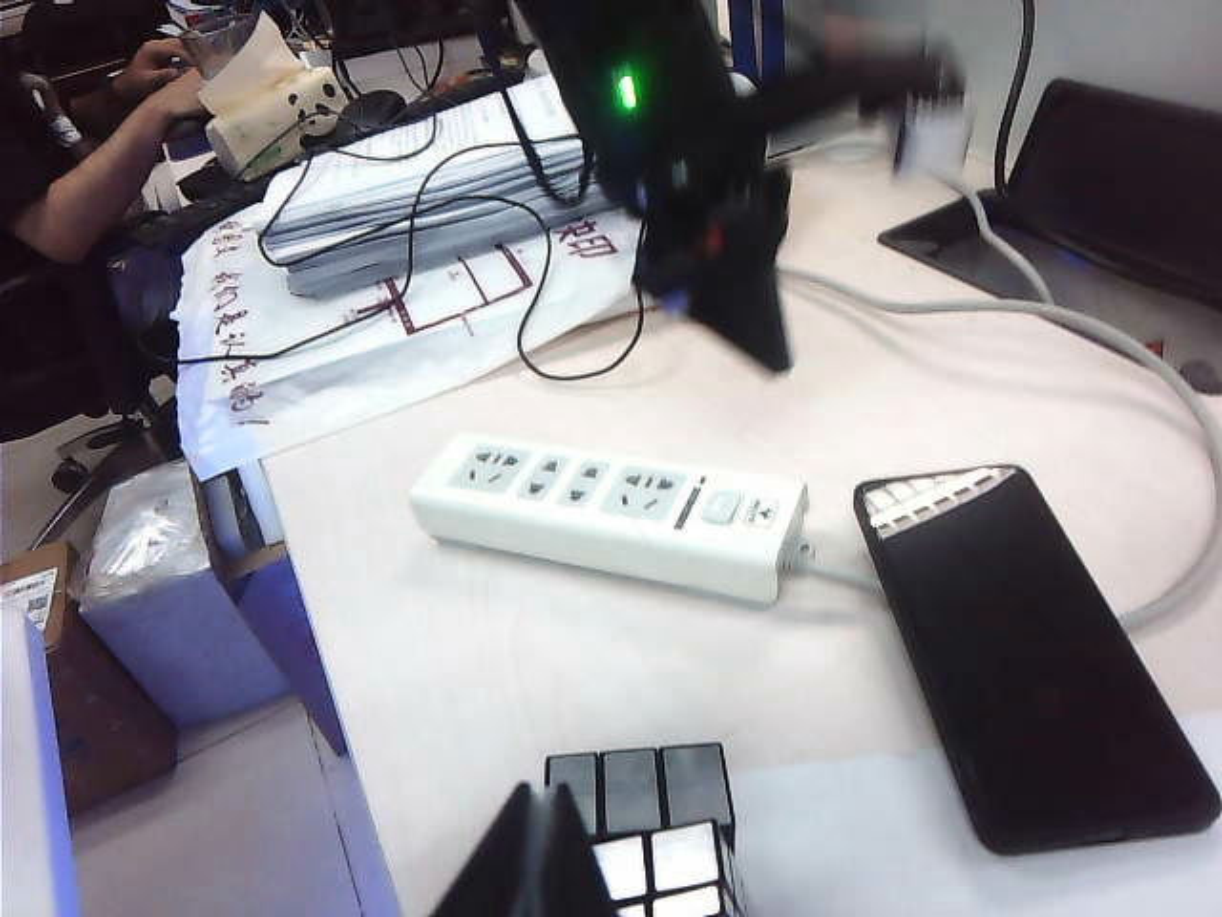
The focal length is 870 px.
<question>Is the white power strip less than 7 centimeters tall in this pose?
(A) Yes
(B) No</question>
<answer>A</answer>
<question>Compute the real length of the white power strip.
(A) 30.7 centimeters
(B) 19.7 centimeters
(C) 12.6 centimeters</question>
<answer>B</answer>
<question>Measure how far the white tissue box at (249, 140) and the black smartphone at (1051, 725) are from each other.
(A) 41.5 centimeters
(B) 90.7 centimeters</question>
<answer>B</answer>
